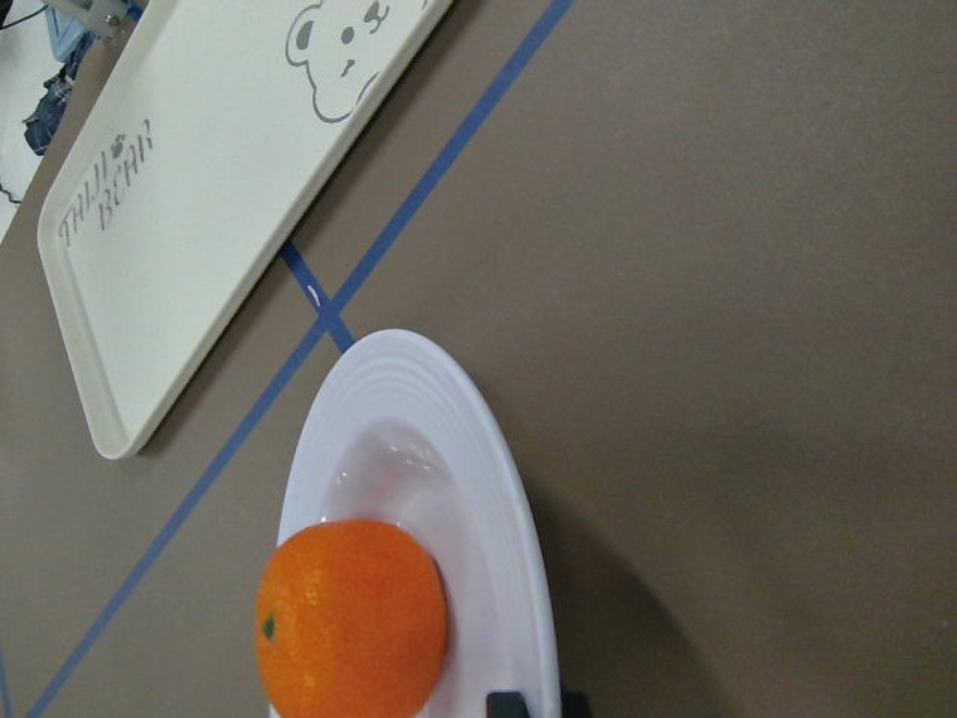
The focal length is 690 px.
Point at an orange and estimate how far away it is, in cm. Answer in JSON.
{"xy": [350, 605], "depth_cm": 21.1}
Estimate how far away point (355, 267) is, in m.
0.334
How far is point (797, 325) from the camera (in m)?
0.210
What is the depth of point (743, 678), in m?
0.202
